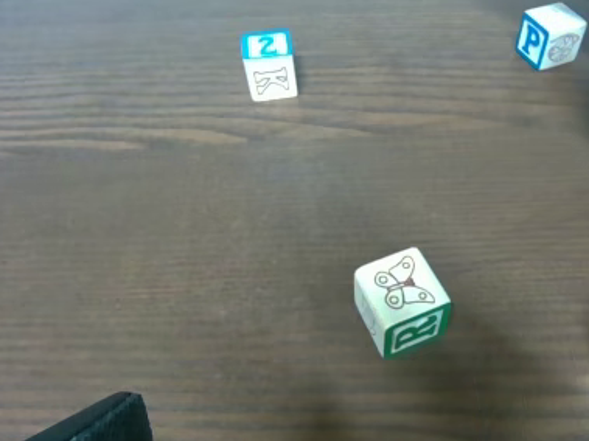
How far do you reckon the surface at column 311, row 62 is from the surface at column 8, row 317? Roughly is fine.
23 centimeters
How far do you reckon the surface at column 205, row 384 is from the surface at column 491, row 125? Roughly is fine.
22 centimeters
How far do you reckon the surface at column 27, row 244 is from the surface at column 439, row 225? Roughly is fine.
21 centimeters
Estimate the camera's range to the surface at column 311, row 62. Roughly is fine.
35 centimeters
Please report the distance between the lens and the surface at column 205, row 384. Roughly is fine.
22 centimeters
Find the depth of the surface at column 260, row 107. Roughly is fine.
33 centimeters
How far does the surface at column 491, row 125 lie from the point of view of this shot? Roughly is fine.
29 centimeters
